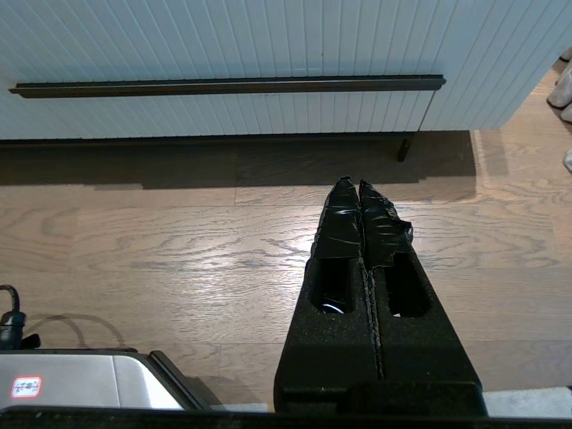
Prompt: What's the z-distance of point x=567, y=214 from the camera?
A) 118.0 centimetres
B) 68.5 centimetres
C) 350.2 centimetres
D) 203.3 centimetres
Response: B

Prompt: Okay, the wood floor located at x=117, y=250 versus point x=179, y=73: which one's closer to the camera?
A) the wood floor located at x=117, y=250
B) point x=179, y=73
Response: B

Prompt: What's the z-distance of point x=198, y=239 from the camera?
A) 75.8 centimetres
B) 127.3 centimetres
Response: A

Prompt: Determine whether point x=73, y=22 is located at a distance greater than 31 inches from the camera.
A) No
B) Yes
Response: A

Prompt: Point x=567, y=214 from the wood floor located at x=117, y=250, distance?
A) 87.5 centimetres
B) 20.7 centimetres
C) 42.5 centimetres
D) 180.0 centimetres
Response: A

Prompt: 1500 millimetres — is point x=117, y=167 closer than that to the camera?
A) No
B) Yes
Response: B

